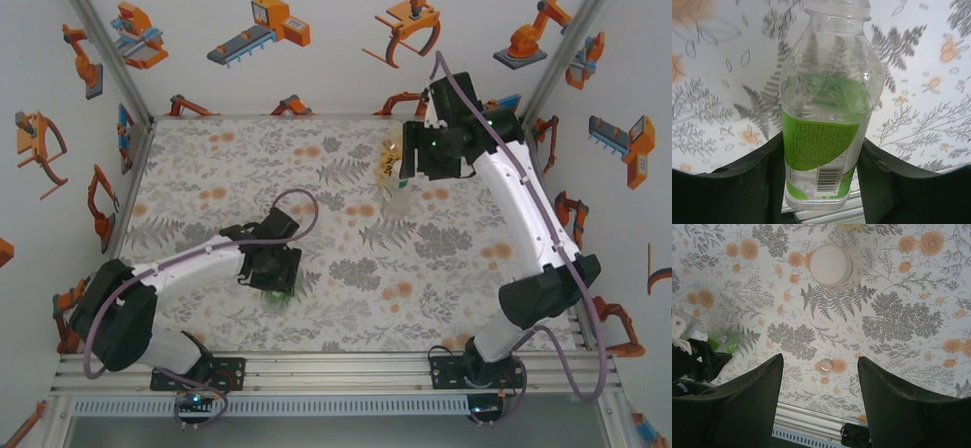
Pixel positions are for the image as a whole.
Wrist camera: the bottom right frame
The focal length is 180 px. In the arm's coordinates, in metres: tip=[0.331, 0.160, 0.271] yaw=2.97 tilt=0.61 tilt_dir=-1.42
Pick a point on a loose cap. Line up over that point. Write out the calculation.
Loose cap: pixel (824, 365)
Spot straight below the gripper: (848, 310)
Gap right in the picture: about -0.049 m
Gap up in the picture: about -0.133 m
Picture right, in the arm's axes = (cos(yaw), sin(yaw)) = (cos(2.97), sin(2.97)) = (-0.985, 0.171)
Picture up, in the arm's axes = (-sin(yaw), cos(yaw)) = (-0.171, -0.985)
Move = gap right * picture right + gap up * picture up = -0.049 * (-0.985, 0.171) + (-0.133) * (-0.171, -0.985) = (0.071, 0.123) m
New position = tip + move = (0.331, 0.160) + (0.071, 0.123) = (0.402, 0.283) m
Distance to move = sqrt(0.071^2 + 0.123^2) = 0.142 m
Already lined up (within 0.02 m)? 0.142 >= 0.02, so no
